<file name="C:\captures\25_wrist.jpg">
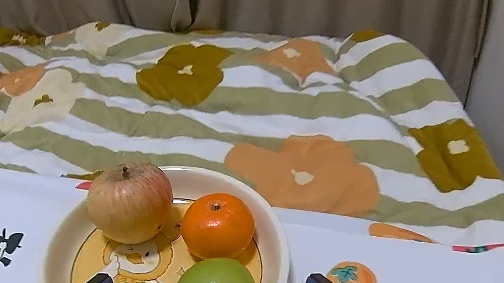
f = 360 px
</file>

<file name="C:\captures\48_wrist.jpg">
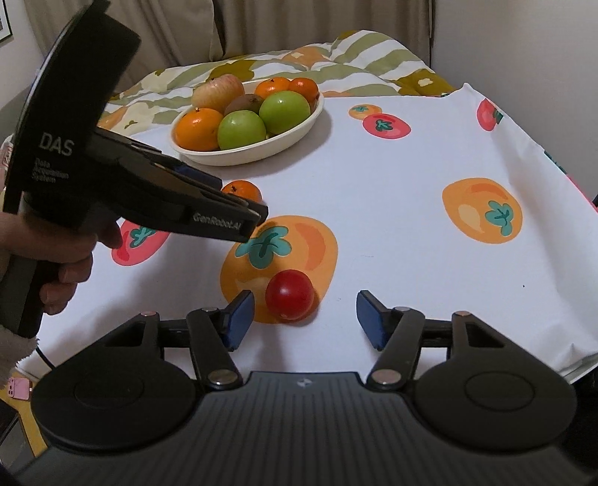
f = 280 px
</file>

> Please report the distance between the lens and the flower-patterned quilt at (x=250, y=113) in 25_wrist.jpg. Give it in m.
0.77 m
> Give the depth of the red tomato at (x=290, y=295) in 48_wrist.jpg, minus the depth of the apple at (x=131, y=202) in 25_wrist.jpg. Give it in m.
-0.11 m
